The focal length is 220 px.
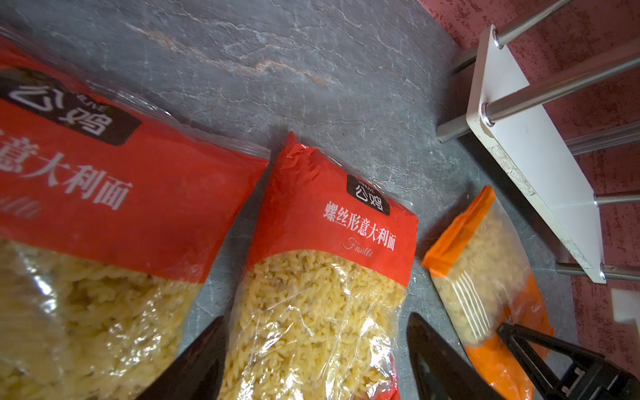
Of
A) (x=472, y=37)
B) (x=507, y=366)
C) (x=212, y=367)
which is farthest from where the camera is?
(x=472, y=37)

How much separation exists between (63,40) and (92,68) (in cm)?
2.0

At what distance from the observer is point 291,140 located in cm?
19.0

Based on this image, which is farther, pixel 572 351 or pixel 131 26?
pixel 572 351

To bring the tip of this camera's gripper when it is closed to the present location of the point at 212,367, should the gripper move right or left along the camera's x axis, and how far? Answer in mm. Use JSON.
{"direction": "left", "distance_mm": 37}

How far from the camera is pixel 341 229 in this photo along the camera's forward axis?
0.579ft

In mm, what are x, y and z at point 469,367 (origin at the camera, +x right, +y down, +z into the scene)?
(45, 46, 66)

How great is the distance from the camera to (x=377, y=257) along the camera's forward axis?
0.626 feet

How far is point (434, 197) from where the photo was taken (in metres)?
0.319

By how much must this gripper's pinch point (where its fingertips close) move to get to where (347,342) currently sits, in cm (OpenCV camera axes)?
(2.3, 5.1, 7.7)

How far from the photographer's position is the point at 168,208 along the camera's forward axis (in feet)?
0.387

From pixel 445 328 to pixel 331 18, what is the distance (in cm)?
38.6

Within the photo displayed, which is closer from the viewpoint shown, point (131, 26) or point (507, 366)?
point (131, 26)

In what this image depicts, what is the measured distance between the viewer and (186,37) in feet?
0.599

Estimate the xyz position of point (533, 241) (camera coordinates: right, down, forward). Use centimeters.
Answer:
(44.7, 8.2, 46.5)

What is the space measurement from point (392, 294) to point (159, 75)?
9.84 inches

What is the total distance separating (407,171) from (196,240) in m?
0.258

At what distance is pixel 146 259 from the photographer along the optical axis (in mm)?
111

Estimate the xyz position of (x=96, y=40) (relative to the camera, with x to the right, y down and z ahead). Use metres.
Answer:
(-0.151, -0.100, 0.153)

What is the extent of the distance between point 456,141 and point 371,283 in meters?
0.303

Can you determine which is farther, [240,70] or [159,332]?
[240,70]

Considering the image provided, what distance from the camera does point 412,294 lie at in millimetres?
266

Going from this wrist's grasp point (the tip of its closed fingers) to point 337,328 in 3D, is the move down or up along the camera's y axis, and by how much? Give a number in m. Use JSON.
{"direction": "down", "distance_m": 0.039}

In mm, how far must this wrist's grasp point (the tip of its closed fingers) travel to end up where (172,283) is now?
82

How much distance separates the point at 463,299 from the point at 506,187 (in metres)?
0.296

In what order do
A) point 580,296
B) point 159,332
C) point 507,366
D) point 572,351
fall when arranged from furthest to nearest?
point 580,296
point 507,366
point 572,351
point 159,332

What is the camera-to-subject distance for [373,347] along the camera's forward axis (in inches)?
7.29
